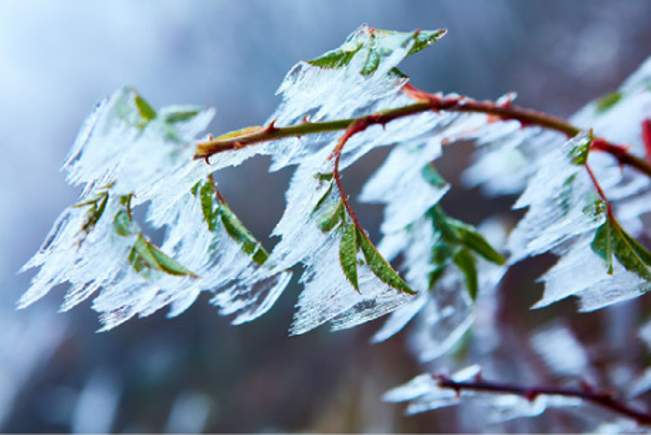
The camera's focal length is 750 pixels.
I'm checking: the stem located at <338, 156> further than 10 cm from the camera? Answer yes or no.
Yes.

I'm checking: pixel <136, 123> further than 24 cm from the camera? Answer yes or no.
No.

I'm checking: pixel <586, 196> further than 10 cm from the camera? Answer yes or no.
Yes.

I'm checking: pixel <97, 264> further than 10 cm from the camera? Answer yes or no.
Yes.

